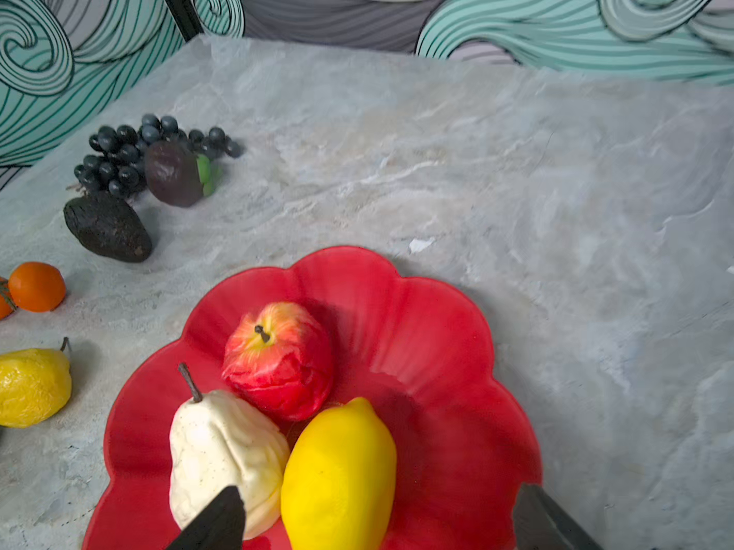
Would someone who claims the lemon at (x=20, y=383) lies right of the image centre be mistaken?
yes

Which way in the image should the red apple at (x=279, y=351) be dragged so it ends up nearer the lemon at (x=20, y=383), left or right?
left

